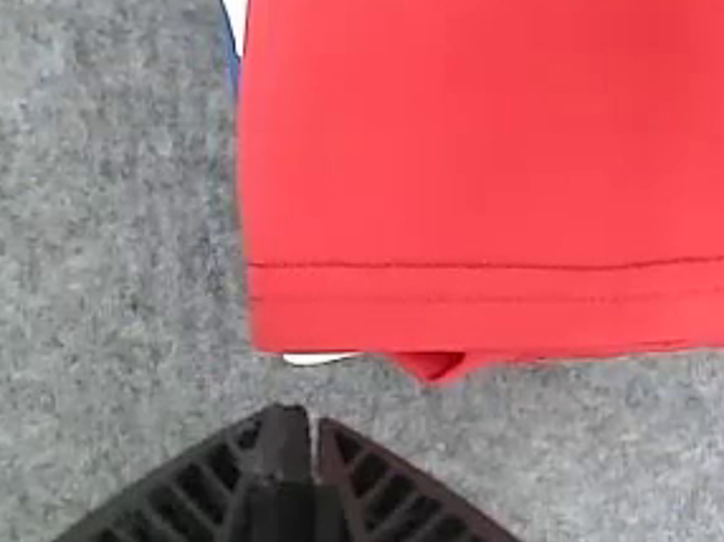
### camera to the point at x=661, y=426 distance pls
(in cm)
30 cm, roughly.

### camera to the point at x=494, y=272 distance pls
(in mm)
The point at x=494, y=272 sits about 213 mm away.

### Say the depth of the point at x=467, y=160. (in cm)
21 cm from the camera.

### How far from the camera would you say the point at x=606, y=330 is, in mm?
Its depth is about 219 mm.

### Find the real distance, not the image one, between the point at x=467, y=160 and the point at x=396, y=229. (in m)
0.02 m or so.

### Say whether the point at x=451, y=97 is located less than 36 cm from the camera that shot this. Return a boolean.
True

